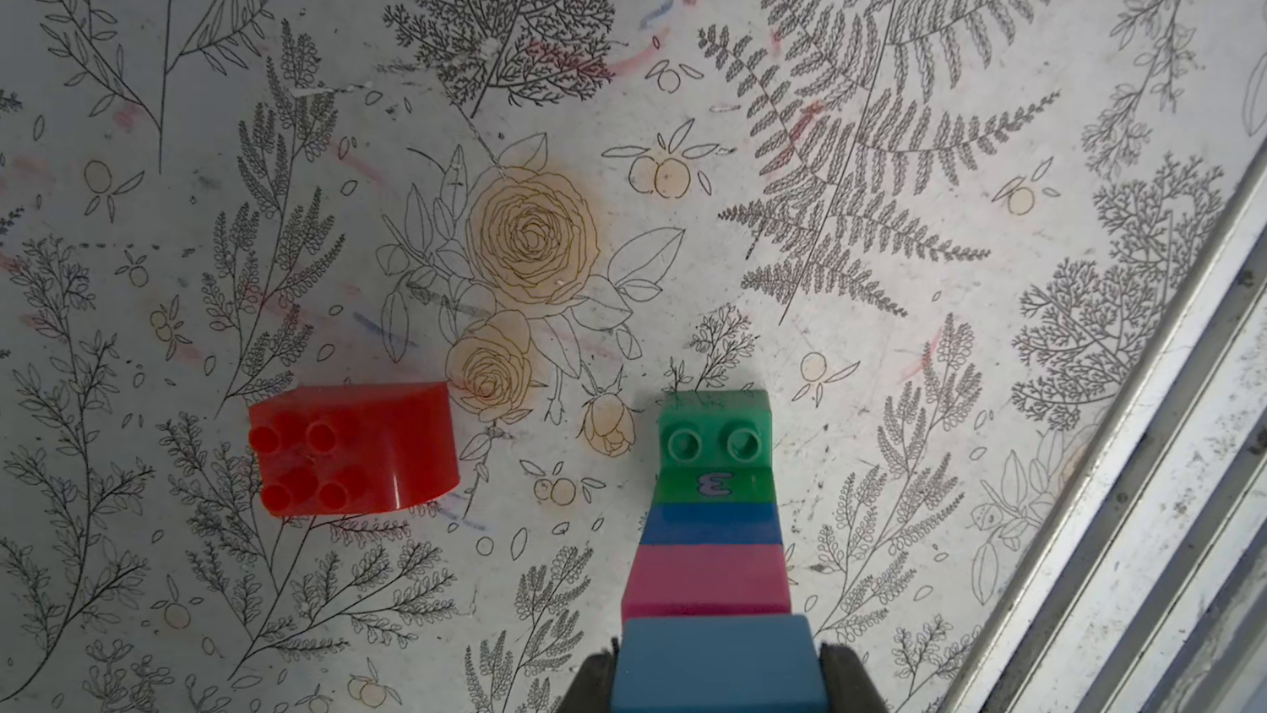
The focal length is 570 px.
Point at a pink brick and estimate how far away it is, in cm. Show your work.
Pixel: (731, 574)
Endpoints: (627, 583), (786, 576)
Size in the image = √((786 − 627)² + (583 − 576)²) = 159 px
Physical size ≈ 3.1 cm
Depth = focal length × physical size / size in the image = 570 × 3.1 / 159 = 11.1 cm
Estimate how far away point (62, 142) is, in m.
0.164
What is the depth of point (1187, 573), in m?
0.187
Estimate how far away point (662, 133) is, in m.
0.161
